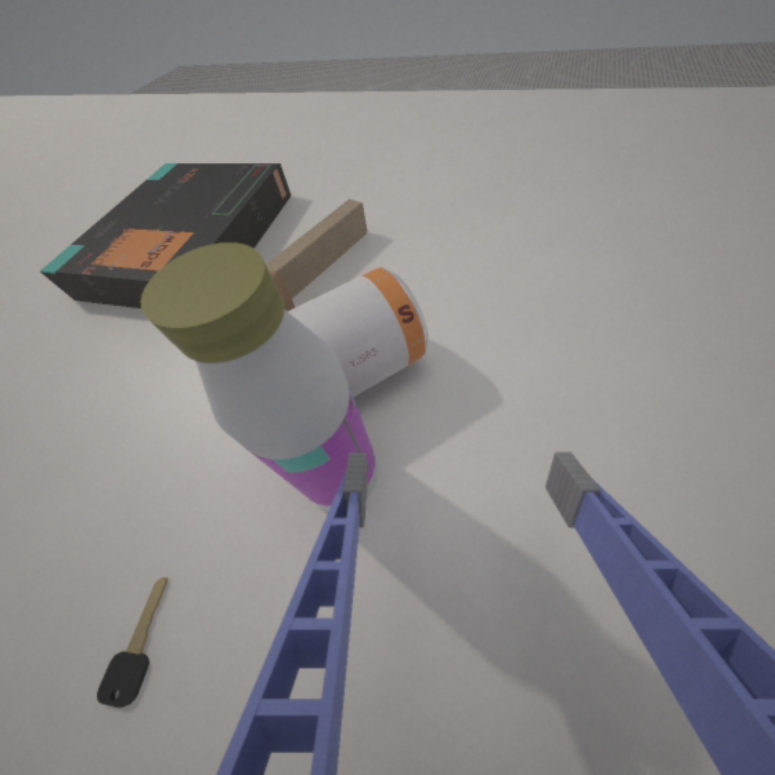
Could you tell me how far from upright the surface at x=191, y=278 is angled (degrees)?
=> 90 deg
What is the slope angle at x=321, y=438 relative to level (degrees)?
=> 90 deg
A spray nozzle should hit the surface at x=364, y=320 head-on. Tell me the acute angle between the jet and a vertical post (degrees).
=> 30 deg
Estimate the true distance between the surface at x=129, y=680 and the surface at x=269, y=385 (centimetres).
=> 17.7cm
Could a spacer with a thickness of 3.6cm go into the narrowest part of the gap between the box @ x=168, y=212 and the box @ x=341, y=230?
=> yep
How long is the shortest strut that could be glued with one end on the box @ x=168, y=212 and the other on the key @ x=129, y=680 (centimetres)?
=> 20.4cm
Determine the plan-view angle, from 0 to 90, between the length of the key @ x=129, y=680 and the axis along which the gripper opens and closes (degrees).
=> 83 deg
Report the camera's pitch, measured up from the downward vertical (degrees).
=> 33 deg
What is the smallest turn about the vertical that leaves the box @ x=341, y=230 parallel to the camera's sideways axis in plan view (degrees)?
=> 54 deg
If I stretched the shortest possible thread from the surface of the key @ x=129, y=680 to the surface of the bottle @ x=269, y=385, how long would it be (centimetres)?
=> 8.4cm
